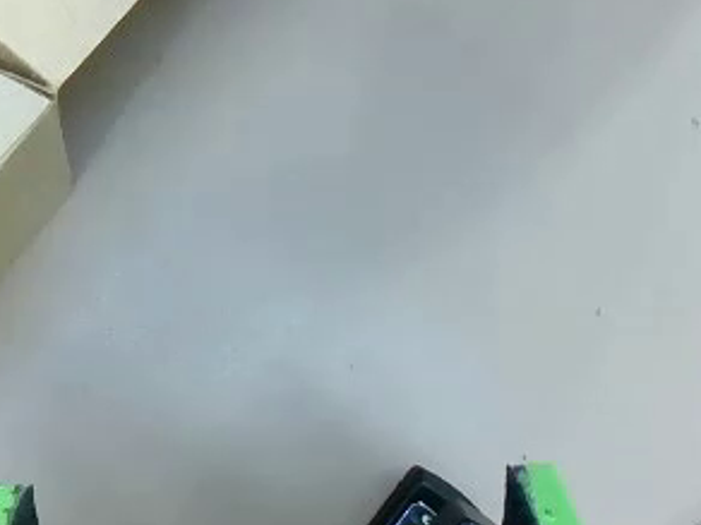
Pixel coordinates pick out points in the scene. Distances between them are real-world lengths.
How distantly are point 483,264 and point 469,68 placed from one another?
0.220ft

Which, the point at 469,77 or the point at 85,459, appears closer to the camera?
the point at 85,459

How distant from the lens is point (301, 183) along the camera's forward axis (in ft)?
0.883

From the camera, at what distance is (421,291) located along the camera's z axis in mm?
274

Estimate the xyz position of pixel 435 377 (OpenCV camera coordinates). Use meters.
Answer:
(0.027, 0.036, 0.271)

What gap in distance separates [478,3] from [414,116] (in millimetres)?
51

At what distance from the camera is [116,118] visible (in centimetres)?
25.7

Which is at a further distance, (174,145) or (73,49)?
(174,145)

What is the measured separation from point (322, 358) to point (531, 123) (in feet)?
0.356

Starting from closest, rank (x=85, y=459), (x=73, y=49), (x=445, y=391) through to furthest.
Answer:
(x=73, y=49) < (x=85, y=459) < (x=445, y=391)

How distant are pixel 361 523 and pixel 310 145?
11.9 centimetres

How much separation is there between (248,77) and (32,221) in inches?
3.32

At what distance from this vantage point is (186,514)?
0.807 feet

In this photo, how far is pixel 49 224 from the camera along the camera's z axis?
247 mm

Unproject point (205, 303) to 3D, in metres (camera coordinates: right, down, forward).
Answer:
(-0.043, 0.012, 0.256)

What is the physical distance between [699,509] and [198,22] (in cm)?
24.3

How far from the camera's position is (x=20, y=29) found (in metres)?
0.169

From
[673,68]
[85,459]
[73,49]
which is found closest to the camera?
[73,49]

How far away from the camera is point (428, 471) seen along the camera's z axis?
0.266 m

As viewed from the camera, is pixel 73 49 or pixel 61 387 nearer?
pixel 73 49

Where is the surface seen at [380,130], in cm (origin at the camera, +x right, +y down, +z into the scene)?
(1.0, -4.2, 27.8)

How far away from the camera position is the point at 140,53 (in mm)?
262

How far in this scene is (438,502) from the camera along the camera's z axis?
24.5 centimetres
